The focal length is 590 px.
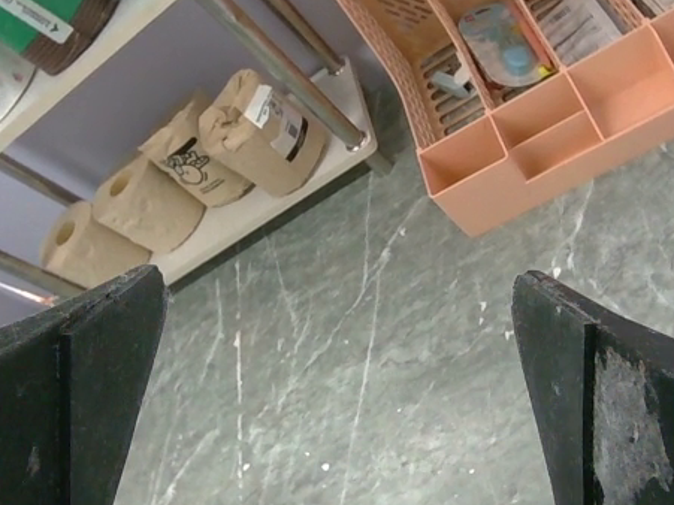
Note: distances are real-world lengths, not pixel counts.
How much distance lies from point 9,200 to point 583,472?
1.040 m

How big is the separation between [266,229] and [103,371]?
2.401 feet

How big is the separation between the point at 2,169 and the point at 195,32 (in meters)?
0.353

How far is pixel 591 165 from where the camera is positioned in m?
0.550

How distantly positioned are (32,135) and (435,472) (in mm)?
736

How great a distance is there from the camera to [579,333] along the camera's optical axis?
10.6 centimetres

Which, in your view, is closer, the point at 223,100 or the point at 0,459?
the point at 0,459

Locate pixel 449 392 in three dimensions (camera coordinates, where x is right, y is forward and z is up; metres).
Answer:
(0.107, 0.563, -0.132)

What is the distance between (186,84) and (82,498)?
0.797m

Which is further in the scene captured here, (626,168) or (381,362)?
(381,362)

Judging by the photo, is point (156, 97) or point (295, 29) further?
point (156, 97)

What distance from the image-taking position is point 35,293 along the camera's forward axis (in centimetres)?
117.6

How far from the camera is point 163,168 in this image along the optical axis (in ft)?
2.500

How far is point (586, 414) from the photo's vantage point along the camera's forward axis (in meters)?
0.103

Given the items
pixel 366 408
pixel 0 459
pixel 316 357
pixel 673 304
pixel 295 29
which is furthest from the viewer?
pixel 295 29

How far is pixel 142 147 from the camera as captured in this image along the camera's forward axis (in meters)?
0.734

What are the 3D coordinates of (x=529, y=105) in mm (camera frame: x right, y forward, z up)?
(187, 553, 142)

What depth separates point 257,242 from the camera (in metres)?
0.844

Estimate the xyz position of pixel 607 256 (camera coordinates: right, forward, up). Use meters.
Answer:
(0.246, 0.524, -0.003)

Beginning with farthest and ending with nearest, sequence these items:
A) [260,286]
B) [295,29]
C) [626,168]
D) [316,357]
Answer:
[260,286] > [295,29] > [316,357] > [626,168]

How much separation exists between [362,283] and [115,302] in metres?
0.573

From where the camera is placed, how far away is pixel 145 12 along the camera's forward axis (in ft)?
1.745

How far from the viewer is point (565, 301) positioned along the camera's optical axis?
0.115 metres
